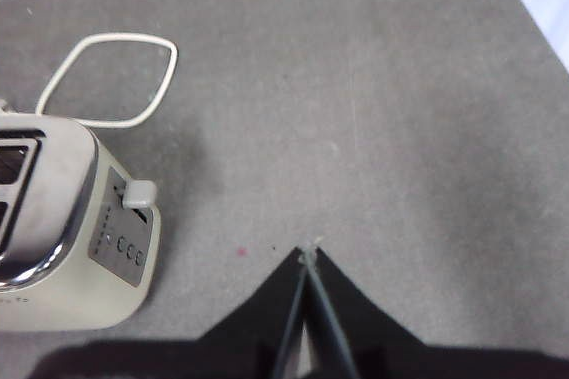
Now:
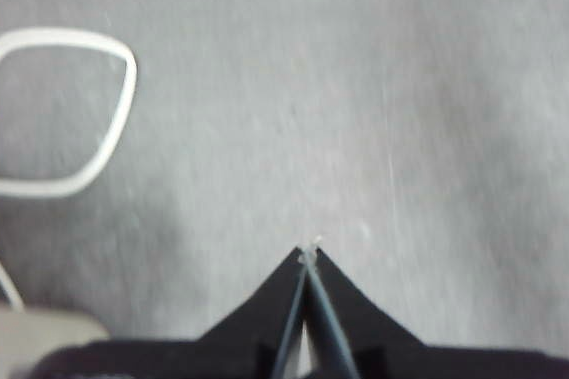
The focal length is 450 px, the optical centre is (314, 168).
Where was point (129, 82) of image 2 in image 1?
[172, 62]
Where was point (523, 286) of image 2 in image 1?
[444, 178]
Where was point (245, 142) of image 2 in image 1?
[251, 96]
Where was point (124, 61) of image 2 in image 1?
[169, 49]
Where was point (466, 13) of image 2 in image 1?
[407, 15]
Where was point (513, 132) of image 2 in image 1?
[439, 86]
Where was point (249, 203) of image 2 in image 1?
[253, 133]
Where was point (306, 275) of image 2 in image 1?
on the gripper
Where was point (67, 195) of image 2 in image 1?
[127, 130]
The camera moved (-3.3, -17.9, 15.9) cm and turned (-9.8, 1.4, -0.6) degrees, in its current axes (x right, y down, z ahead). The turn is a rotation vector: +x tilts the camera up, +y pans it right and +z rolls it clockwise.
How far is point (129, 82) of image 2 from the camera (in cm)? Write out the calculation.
Match in image 1: (172, 62)
Lens distortion: small
With the camera's turn undone = (172, 62) rotated by (9.8, -1.4, 0.6) degrees = (153, -27)
Parallax in y = -27 - 82 = -109 px
Pixels from centre = -27 - 168 = -195 px
Depth = (focal length · move down - pixels from centre · move ahead) / parallax = (450 · (-17.9) - (-195) · 15.9) / (-109) = (-8055 - (-3100.5)) / (-109) = -4954.5 / (-109) = 45.5 cm
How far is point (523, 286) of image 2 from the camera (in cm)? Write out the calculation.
Match in image 1: (444, 178)
Lens distortion: small
With the camera's turn undone = (444, 178) rotated by (9.8, -1.4, 0.6) degrees = (434, 102)
Parallax in y = 102 - 286 = -184 px
Pixels from centre = 102 - 168 = -66 px
Depth = (focal length · move down - pixels from centre · move ahead) / parallax = (450 · (-17.9) - (-66) · 15.9) / (-184) = (-8055 - (-1049.4)) / (-184) = -7005.6 / (-184) = 38.1 cm
